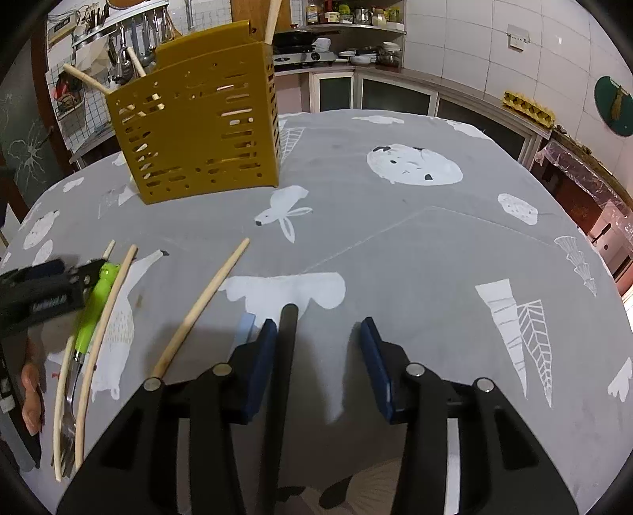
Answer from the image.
Can you tell if the spot at pixel (264,203) is more than 10 cm away from the camera? -> yes
whether the spot at pixel (389,87) is farther from the viewer than the spot at pixel (167,181) -> yes
Which one is deeper in the image, the spot at pixel (159,181) or the spot at pixel (181,320)? -> spot at pixel (159,181)
